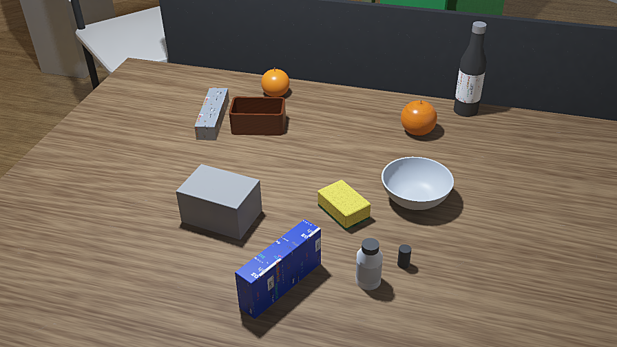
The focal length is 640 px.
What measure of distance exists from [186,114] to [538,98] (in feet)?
3.268

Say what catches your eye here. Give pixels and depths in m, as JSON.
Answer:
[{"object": "box", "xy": [278, 268], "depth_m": 1.078}, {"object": "sponge", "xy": [343, 204], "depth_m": 1.255}, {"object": "bottle", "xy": [369, 265], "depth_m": 1.096}]

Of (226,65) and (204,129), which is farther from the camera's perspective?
(226,65)

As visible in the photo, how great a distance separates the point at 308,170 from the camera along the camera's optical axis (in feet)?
4.626

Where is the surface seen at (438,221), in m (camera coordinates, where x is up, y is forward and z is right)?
(-0.095, 1.274, 0.260)

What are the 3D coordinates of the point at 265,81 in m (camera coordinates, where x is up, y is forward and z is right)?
(0.233, 1.618, -0.109)

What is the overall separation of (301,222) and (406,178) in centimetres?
31.7

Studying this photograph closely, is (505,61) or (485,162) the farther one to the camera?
(505,61)

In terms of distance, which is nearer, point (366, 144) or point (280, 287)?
point (280, 287)

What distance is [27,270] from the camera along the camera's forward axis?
1185 millimetres

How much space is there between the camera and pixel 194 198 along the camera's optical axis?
1223 mm

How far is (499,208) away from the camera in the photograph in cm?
130.0

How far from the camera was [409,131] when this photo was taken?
1.490m

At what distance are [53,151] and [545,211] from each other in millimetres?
1096

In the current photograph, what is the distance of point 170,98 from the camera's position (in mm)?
1656

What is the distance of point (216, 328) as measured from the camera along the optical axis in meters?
1.073

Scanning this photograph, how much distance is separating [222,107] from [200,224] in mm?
394

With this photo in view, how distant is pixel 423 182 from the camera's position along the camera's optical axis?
4.442 feet
